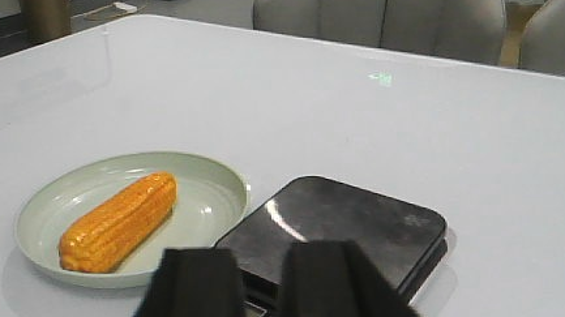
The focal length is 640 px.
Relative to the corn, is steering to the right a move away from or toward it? away from
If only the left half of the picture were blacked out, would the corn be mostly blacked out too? yes
